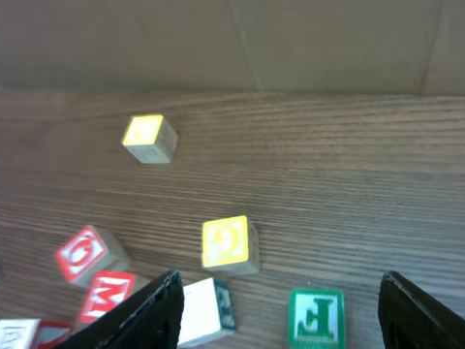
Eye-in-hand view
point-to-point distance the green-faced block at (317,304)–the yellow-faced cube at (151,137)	18.4 cm
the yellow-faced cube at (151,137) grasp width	4.5 cm
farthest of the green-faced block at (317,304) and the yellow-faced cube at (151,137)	the yellow-faced cube
